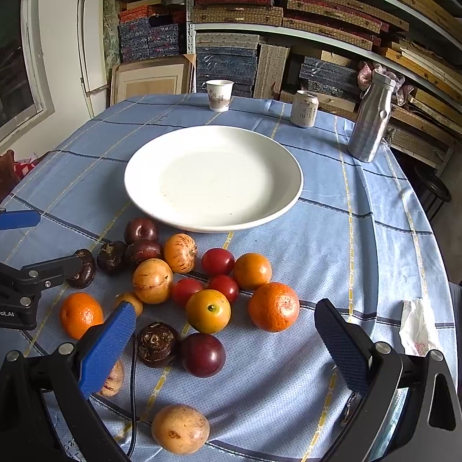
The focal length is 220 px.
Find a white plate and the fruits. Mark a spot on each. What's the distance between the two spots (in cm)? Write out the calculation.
White plate: at (276, 210), depth ≈ 26.0 cm
Fruits: at (209, 311), depth ≈ 16.1 cm
Offset in the image plane ≈ 11.5 cm
Depth offset = 26.0 − 16.1 = 9.9 cm
Distance = √(offset in the image plane² + depth offset²) = √(11.5² + 9.9²) = 15.2 cm
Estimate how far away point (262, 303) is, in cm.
18.1
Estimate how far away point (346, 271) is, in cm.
24.1
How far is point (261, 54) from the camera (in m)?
0.983
